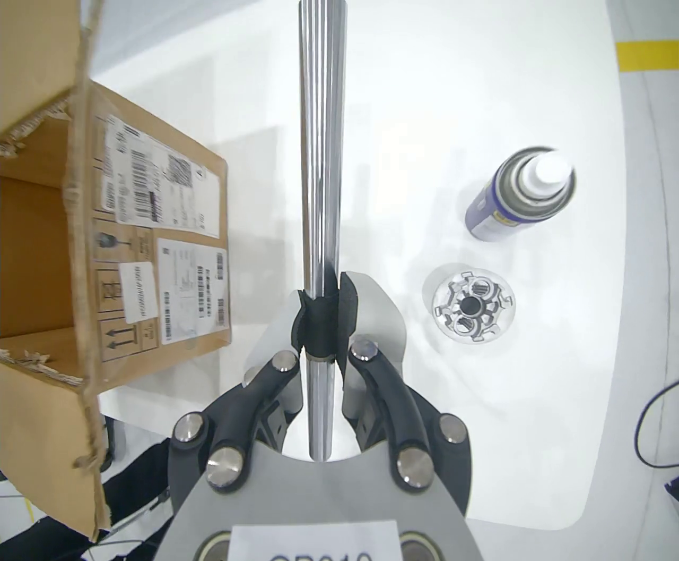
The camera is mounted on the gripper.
The camera depth at the point at x=529, y=296 is 230 millimetres.
The camera depth at the point at x=219, y=241 is 313 millimetres.
The camera depth at the point at x=544, y=123 is 219 millimetres.
The camera depth at the point at x=580, y=402 is 217 millimetres.
The camera depth at the point at x=282, y=336 is 98 millimetres.
The camera depth at the point at x=516, y=426 is 234 millimetres.
The distance from the camera to the point at x=367, y=170 is 271 millimetres.
